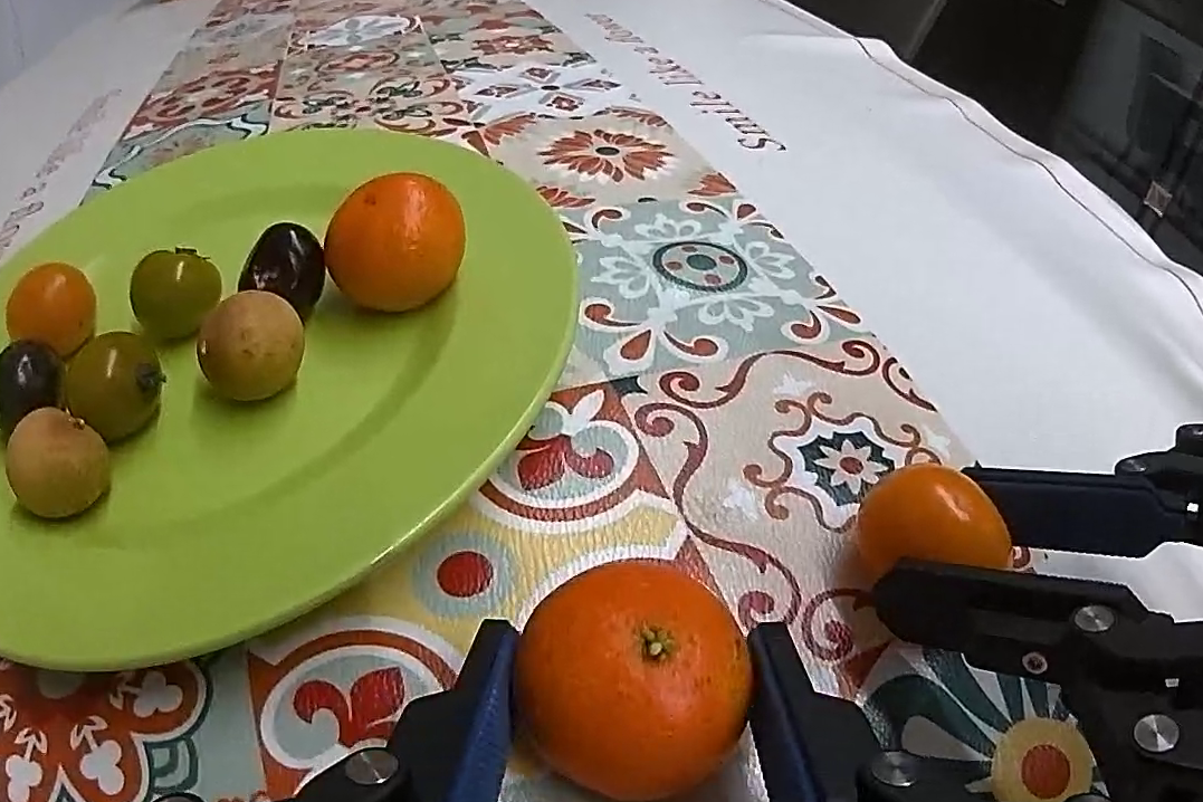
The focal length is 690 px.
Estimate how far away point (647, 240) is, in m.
0.230
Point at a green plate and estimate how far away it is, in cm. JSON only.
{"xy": [249, 533], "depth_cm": 12.4}
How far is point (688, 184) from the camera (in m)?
0.262
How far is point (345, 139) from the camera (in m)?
0.226
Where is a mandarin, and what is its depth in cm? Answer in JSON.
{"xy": [633, 678], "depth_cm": 9.7}
